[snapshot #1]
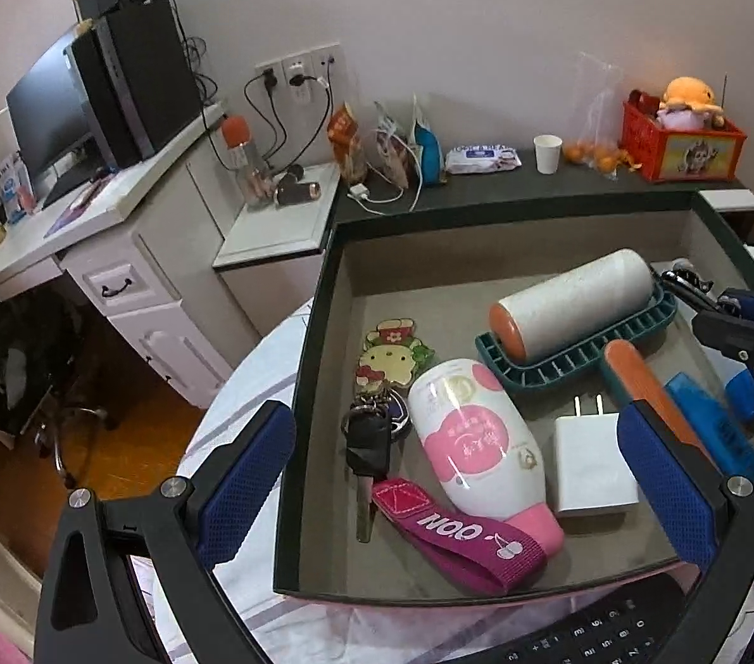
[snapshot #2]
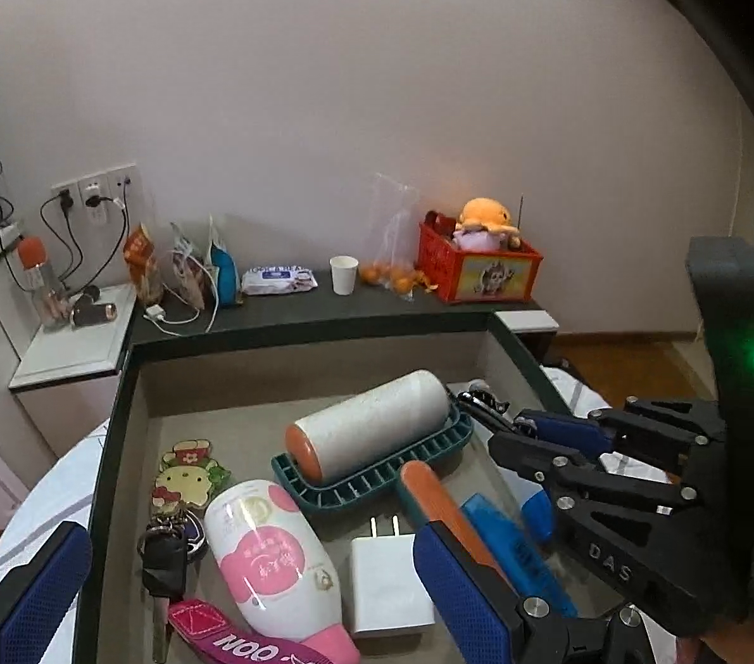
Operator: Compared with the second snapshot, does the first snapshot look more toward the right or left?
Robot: Left.
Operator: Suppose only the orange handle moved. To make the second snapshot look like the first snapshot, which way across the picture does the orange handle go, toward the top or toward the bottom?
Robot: Toward the top.
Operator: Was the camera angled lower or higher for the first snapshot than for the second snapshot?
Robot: Lower.
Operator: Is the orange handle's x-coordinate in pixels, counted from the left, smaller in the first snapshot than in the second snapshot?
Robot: No.
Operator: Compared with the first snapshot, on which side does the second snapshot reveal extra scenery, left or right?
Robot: Right.
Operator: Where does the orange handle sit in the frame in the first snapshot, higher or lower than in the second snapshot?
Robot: Higher.
